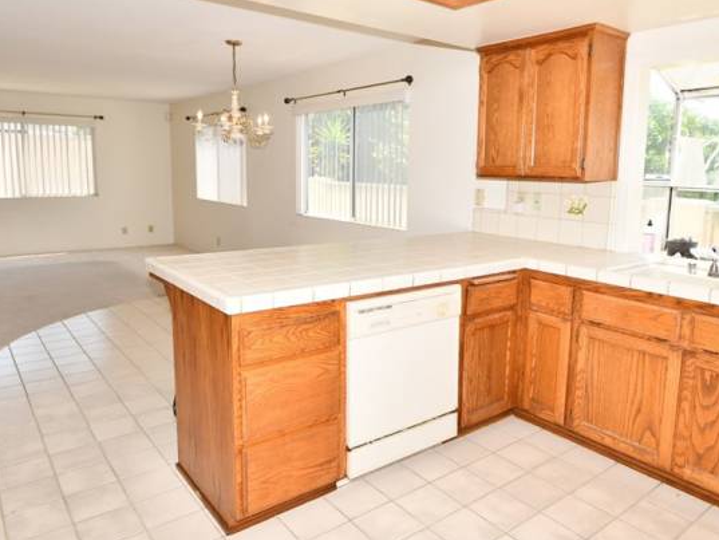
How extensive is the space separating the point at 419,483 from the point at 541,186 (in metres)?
1.90

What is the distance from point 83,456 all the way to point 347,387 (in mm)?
1350

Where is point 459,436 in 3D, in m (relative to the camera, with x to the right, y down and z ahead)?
(0.51, 0.82, 2.76)

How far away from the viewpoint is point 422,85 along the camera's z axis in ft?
13.3

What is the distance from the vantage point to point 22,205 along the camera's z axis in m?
8.14

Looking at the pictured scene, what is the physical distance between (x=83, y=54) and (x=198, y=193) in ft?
11.6

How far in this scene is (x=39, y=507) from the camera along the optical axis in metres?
2.34

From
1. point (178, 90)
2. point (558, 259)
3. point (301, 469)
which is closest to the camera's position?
point (301, 469)

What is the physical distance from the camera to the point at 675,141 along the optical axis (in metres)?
3.46

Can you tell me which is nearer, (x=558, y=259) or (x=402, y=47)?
(x=558, y=259)

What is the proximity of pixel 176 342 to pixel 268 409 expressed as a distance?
62 cm

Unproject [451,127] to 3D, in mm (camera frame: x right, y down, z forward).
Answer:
(664, -1014, 3860)

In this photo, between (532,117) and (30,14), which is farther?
(30,14)

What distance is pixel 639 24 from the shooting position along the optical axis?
268 cm

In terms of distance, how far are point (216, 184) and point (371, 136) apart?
12.5 ft

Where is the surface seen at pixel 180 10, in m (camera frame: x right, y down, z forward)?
(-1.10, -1.61, 3.45)

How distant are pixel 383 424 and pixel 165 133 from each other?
7.83 meters

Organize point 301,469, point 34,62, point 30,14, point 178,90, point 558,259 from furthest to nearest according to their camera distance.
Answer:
point 178,90 > point 34,62 > point 30,14 > point 558,259 > point 301,469

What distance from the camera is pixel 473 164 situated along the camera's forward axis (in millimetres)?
3741

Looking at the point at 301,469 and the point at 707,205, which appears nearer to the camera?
the point at 301,469

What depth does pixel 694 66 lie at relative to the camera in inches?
114

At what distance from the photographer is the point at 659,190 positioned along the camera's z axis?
3426 mm

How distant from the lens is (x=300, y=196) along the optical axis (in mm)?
5772
